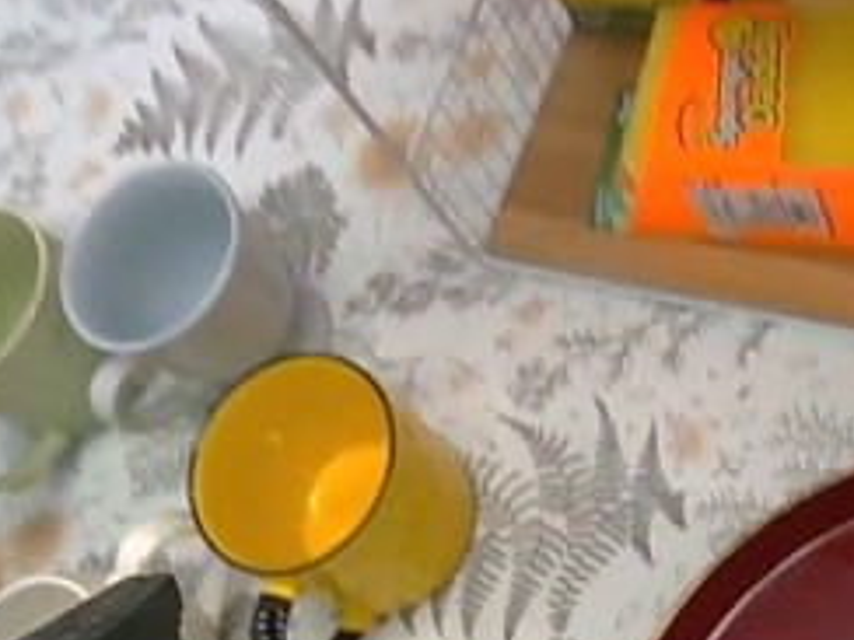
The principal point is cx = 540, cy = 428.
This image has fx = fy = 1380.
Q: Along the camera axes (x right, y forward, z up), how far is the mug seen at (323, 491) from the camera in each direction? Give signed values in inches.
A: (-3.6, 22.9, -1.1)
